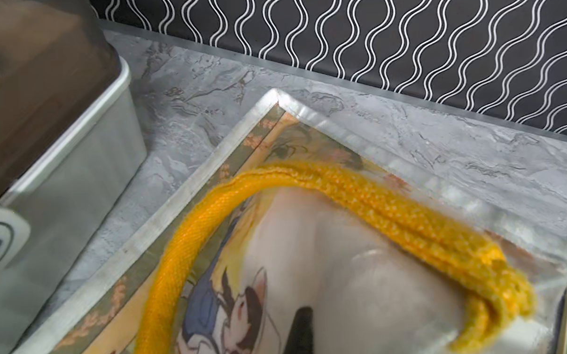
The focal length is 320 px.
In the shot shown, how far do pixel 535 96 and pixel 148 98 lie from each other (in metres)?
0.62

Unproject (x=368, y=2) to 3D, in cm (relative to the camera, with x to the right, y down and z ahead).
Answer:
(12.2, -23.4, 41.8)

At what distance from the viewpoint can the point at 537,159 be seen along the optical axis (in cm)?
47.7

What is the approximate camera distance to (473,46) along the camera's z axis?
1.433ft

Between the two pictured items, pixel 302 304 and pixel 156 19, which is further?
pixel 156 19

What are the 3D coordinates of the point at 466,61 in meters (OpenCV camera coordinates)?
(0.295, -0.175, 0.459)

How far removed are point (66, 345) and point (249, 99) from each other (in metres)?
0.32

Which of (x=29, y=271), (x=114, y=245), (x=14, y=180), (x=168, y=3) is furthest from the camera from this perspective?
(x=168, y=3)

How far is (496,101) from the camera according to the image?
19.99 inches

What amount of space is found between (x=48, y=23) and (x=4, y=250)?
13.8 cm

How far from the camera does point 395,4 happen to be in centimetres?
41.2

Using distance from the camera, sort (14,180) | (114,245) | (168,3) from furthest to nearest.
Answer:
(168,3), (114,245), (14,180)

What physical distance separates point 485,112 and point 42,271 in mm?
641

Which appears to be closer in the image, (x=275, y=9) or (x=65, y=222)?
(x=65, y=222)

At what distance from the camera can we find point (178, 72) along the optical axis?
18.37 inches

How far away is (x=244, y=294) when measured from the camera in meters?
0.13

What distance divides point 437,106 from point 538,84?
0.17m

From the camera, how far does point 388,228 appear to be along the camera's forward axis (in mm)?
101

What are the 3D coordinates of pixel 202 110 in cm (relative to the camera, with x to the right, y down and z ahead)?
(-10.8, -8.7, 44.2)

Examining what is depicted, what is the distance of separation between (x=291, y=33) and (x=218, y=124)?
181 millimetres

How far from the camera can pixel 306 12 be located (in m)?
0.45

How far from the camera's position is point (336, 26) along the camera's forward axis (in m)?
0.46

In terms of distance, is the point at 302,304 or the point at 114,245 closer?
the point at 302,304
